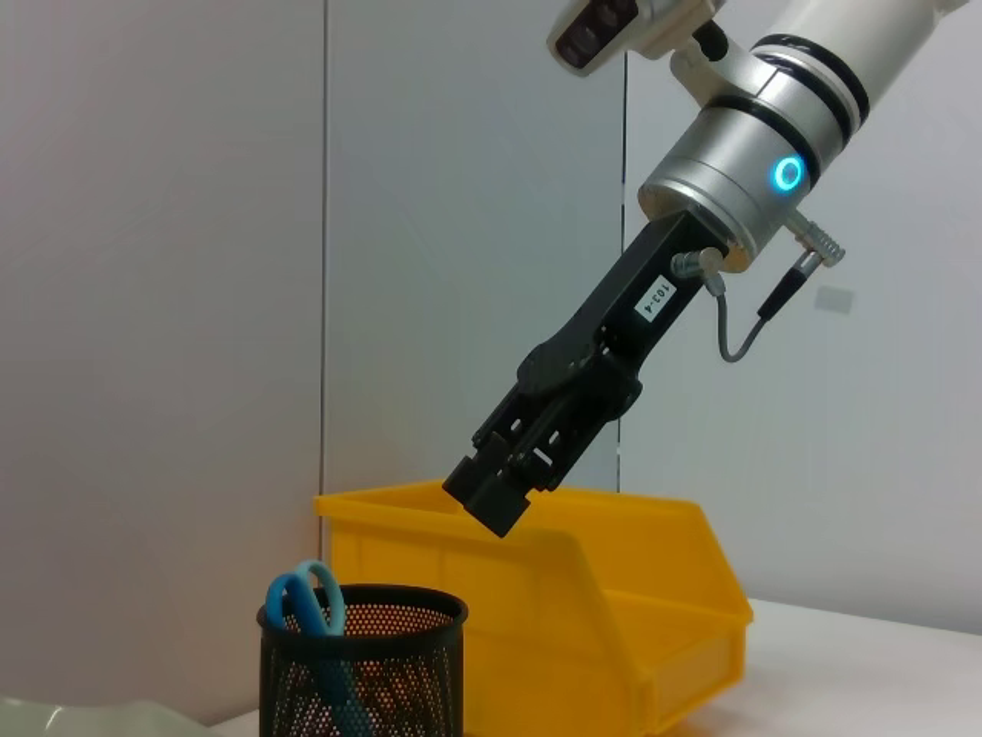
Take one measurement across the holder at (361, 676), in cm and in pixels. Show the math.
True size ~ 7.5 cm
Edges: (261, 660), (462, 660)
Size in pixels = 462 - 261 = 201 px
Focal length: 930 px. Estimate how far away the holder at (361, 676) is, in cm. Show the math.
Depth = focal length * true size / size in pixels = 930 * 7.5 / 201 = 34.7 cm
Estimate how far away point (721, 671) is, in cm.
50.7
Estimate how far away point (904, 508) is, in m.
0.779
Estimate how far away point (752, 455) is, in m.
0.845
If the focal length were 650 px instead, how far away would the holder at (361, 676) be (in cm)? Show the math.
Depth = focal length * true size / size in pixels = 650 * 7.5 / 201 = 24.3 cm
